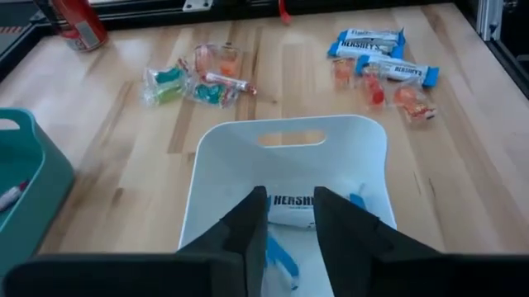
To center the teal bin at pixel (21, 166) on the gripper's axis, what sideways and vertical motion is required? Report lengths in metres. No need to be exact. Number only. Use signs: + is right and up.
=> -0.29, -0.07
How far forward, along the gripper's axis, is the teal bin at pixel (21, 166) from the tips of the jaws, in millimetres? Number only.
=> 183
